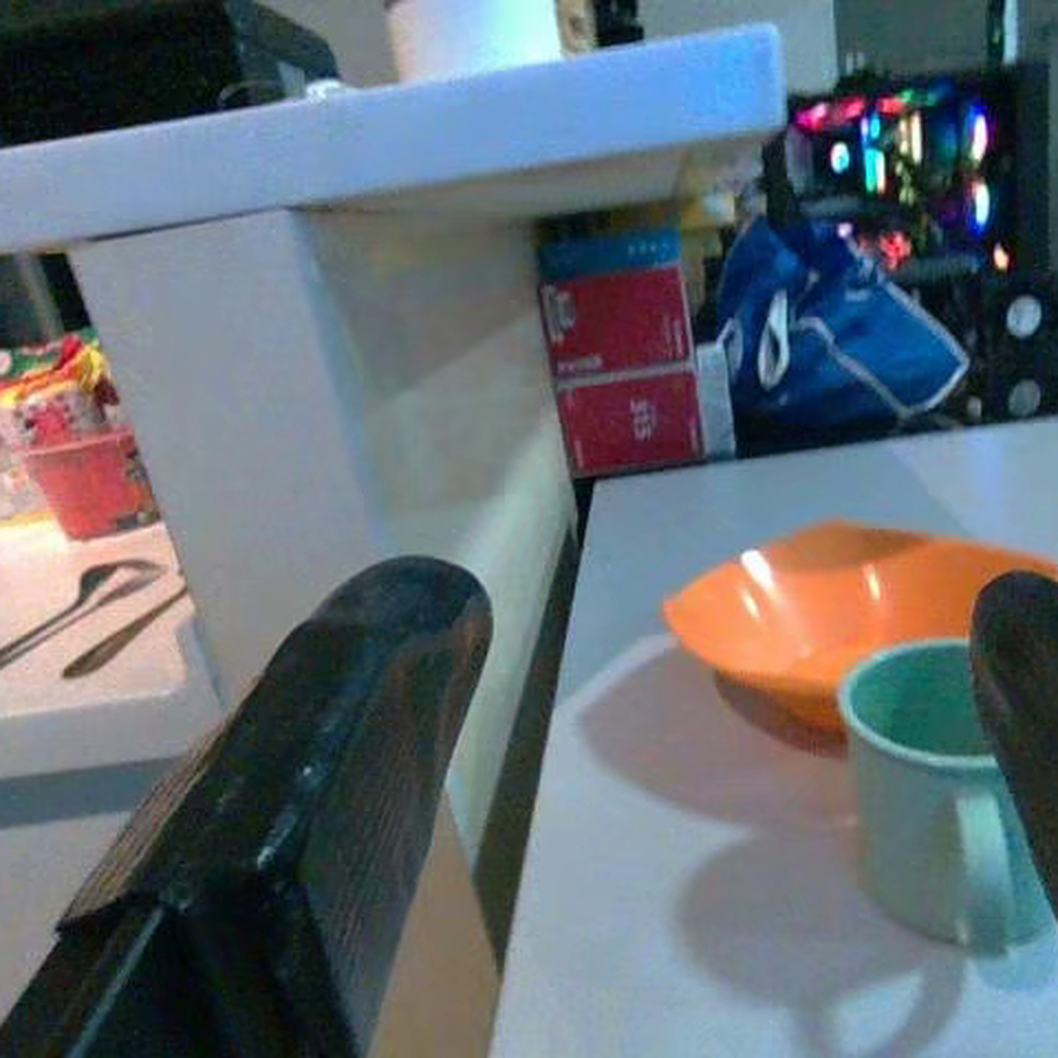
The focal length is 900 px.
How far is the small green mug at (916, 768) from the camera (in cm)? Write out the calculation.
Actual size: about 10.7 cm
Edge pixels: (881, 651), (971, 951)
Apparent size = sqrt((971 - 881)^2 + (951 - 651)^2) = 313 px
Depth = focal length * actual size / apparent size = 900 * 10.7 / 313 = 30.8 cm
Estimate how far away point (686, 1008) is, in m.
0.302
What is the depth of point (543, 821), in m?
0.404
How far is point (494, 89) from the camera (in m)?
0.324
